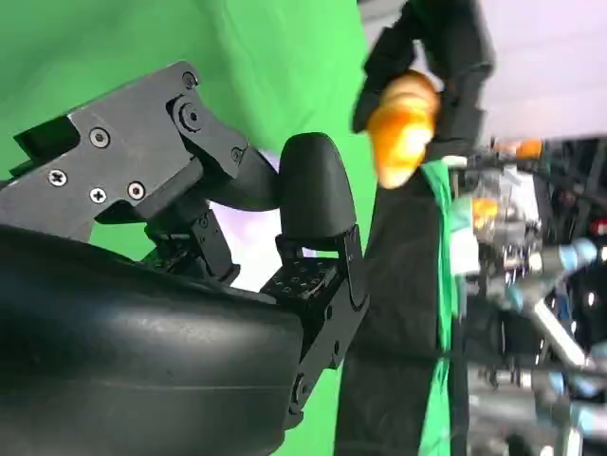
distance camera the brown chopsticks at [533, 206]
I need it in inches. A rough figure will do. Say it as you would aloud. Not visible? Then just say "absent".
absent

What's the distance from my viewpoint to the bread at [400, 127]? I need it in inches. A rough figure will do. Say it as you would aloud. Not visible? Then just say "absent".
Eight inches.

